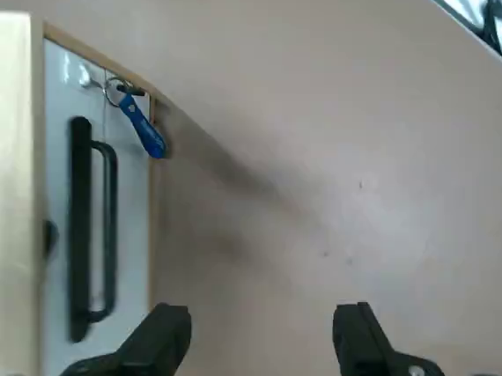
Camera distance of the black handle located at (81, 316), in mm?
around 315 mm
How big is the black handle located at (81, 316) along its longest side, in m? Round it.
around 0.17 m
